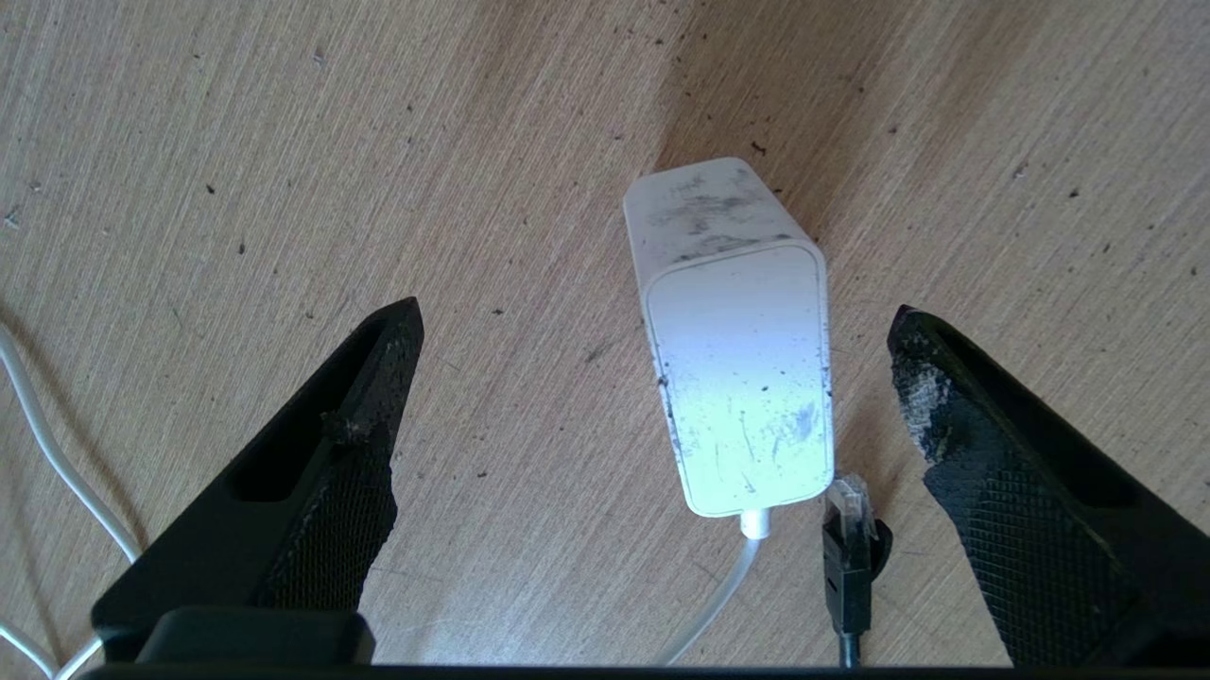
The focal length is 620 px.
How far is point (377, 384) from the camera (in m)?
0.096
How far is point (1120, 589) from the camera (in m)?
0.065
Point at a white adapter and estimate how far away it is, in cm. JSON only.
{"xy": [741, 368], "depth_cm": 9.8}
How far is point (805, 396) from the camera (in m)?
0.102
